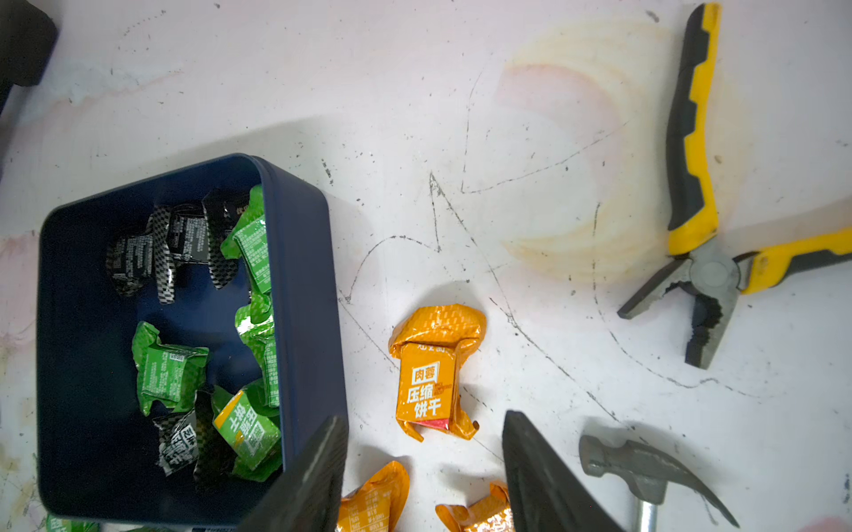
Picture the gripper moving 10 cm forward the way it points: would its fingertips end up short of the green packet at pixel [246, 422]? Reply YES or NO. NO
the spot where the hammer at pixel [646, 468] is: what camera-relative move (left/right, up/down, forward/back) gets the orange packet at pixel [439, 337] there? Right 10.1 cm / down 5.4 cm / back 3.1 cm
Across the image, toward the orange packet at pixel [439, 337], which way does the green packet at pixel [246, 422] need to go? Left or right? Right
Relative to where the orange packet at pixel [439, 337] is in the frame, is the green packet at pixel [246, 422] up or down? Down
